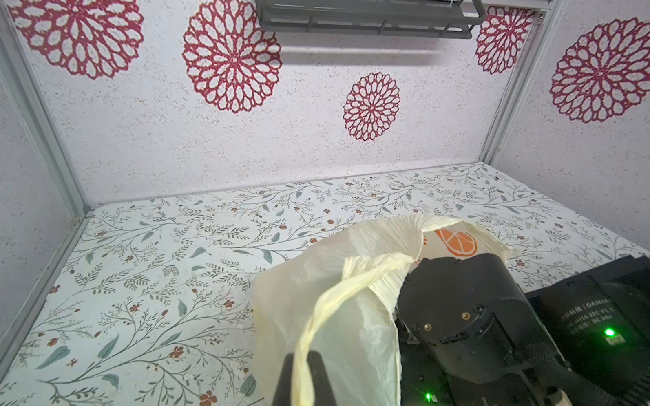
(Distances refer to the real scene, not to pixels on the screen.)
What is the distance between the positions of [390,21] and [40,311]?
75.5 centimetres

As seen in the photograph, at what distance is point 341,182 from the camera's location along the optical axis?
733 millimetres

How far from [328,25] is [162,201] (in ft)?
1.632

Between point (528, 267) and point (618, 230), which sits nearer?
point (528, 267)

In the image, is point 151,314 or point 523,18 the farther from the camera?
point 523,18

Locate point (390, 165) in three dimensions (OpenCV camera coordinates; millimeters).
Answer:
(193, -106, 849)

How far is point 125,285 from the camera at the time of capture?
0.409 m

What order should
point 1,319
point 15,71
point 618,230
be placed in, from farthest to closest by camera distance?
1. point 618,230
2. point 15,71
3. point 1,319

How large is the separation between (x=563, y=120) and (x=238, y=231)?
2.899 ft

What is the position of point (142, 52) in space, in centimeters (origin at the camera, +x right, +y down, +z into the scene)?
(-35.0, -26.9, 50.7)

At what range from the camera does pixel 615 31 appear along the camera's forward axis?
2.194 feet

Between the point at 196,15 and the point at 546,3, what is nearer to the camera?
the point at 196,15

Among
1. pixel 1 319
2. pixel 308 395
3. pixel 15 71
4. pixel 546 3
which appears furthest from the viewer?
pixel 546 3

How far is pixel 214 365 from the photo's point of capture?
1.070 ft

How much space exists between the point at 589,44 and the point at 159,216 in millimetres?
1067

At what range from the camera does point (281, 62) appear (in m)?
0.610

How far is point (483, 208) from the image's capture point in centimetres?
66.9

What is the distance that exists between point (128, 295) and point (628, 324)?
1.692 ft

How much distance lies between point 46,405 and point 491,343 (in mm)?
433

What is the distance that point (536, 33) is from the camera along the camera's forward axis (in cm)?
79.9

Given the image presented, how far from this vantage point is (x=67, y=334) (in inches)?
13.26

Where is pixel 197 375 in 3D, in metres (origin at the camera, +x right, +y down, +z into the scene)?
(-0.154, 0.196, 0.316)

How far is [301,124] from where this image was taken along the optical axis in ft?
2.293
